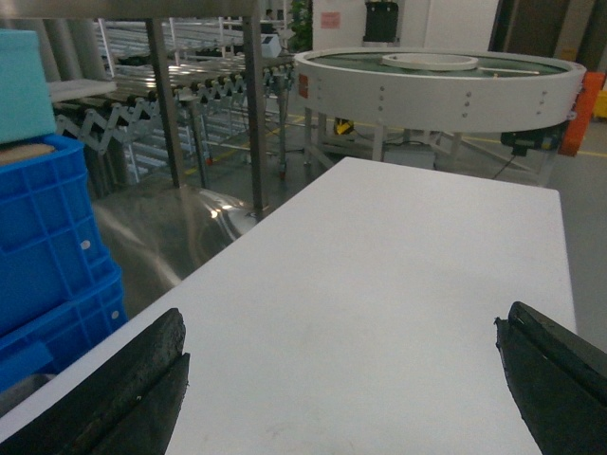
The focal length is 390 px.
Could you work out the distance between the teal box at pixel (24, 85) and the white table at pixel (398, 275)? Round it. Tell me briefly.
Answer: Straight-line distance, the teal box at pixel (24, 85) to the white table at pixel (398, 275): 50 cm.
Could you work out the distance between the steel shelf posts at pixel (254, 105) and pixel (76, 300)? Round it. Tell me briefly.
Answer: Straight-line distance, the steel shelf posts at pixel (254, 105) to pixel (76, 300): 86 cm.
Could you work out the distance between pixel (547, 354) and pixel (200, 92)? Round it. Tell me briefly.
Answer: Straight-line distance, pixel (547, 354) to pixel (200, 92): 199 cm.
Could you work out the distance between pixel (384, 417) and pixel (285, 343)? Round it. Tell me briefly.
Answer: Straight-line distance, pixel (384, 417) to pixel (285, 343): 14 cm.
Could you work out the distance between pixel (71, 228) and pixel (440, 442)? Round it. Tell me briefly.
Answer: Straight-line distance, pixel (71, 228) to pixel (440, 442): 42 cm.
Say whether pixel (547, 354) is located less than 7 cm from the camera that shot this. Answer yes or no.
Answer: No.
